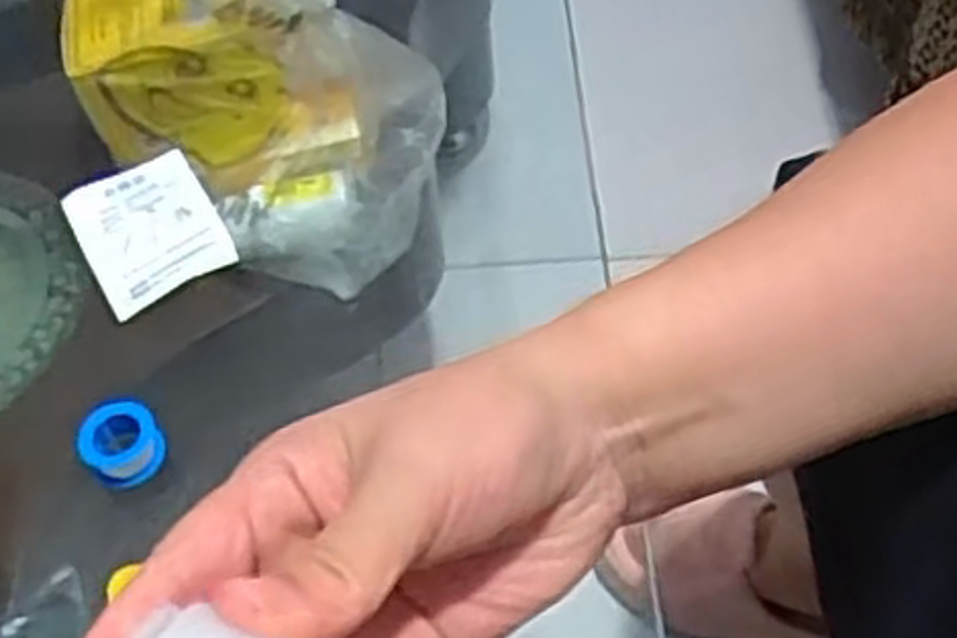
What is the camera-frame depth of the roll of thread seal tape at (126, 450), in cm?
42.2
